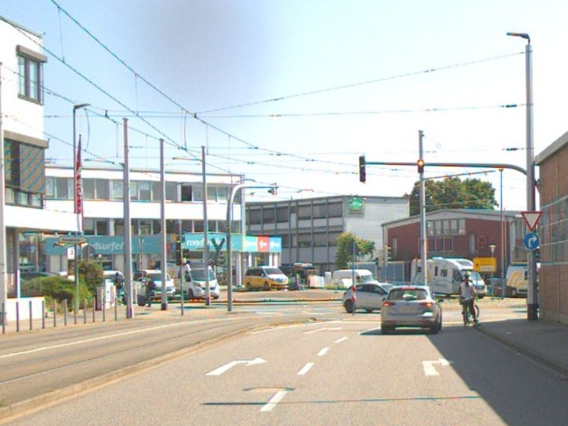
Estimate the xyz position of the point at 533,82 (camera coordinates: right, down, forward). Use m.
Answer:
(8.91, -4.47, 44.10)

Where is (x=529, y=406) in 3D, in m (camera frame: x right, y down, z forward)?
(3.13, 2.36, 15.66)

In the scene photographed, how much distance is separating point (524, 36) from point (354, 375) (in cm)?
2560

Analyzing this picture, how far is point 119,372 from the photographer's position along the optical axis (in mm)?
21203

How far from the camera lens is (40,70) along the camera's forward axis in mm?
54711

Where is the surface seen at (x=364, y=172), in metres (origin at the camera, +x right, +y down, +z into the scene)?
(3.65, -1.73, 56.02)

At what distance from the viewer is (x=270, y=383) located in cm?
1982

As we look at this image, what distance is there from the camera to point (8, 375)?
68.3 ft

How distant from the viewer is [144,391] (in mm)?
18647

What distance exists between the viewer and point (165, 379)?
69.1 feet

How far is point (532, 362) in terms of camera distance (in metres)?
24.1

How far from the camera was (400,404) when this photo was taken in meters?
16.2

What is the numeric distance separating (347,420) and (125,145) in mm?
42689

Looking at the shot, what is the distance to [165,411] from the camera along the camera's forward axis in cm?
1550
